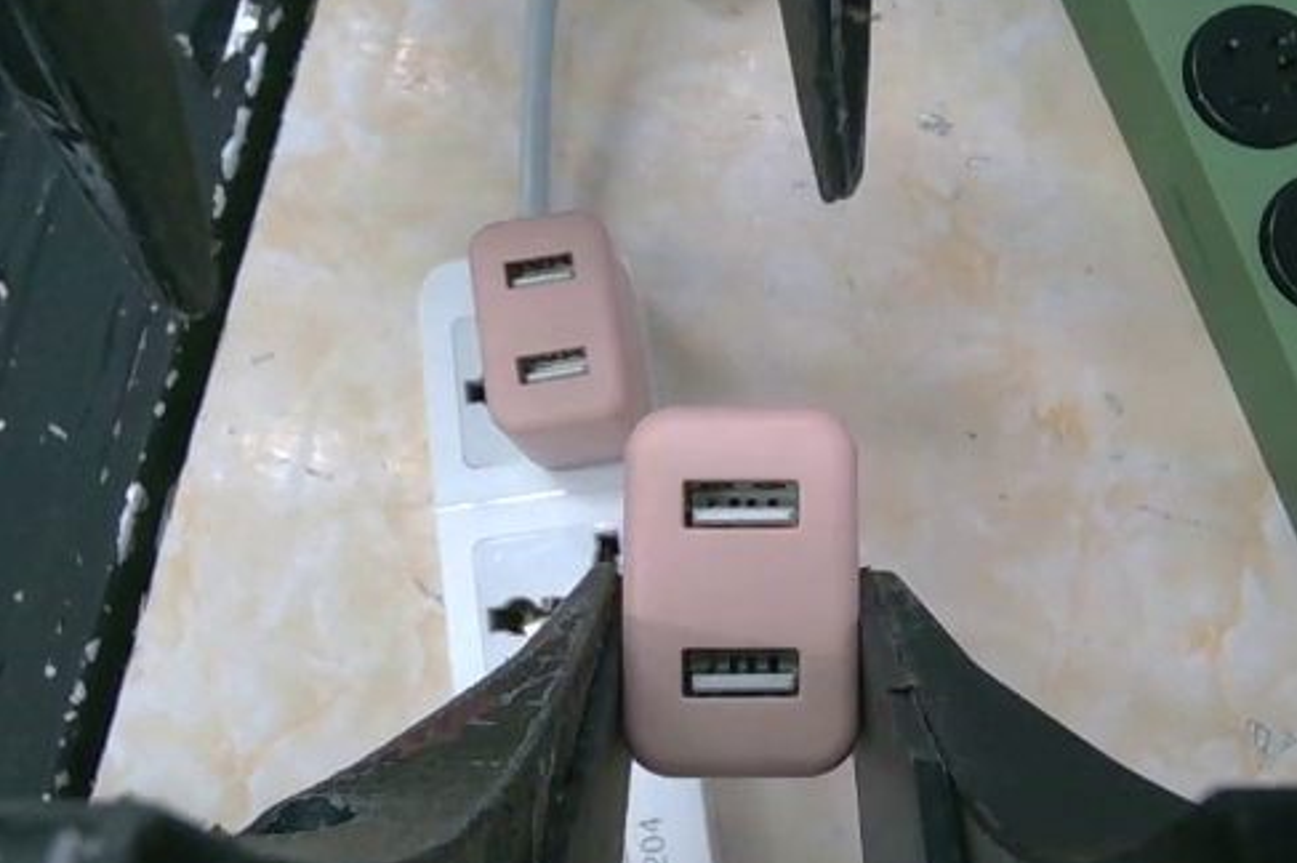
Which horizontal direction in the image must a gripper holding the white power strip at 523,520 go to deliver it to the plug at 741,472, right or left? right
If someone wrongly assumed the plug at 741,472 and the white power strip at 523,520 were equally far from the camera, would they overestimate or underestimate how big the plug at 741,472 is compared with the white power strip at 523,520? overestimate
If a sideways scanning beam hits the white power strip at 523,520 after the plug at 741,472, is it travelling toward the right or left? left
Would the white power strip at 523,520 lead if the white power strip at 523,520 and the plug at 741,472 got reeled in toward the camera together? no
